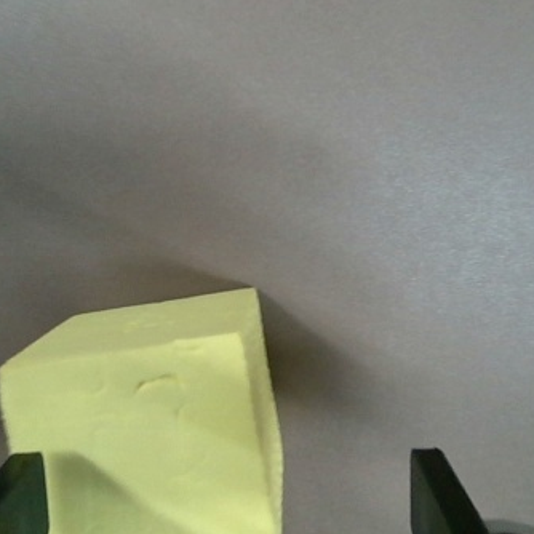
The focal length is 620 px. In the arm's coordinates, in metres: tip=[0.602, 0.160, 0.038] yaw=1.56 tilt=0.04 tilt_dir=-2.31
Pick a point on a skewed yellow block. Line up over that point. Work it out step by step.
Skewed yellow block: pixel (144, 402)
Where the gripper would land: (229, 458)
Offset right in the image: about -0.019 m
Offset up in the image: about 0.020 m
Image right, in the arm's axes = (cos(yaw), sin(yaw)) = (cos(1.56), sin(1.56)) = (0.011, 1.000)
Image up, in the arm's axes = (-sin(yaw), cos(yaw)) = (-1.000, 0.011)
Move = offset right * image right + offset up * image up = -0.019 * (0.011, 1.000) + 0.020 * (-1.000, 0.011) = (-0.020, -0.019) m
New position = tip + move = (0.602, 0.160) + (-0.020, -0.019) = (0.582, 0.141) m
Length of the move = sqrt((-0.020)^2 + (-0.019)^2) = 0.028 m
Already lined up (within 0.02 m)? 0.028 >= 0.02, so no
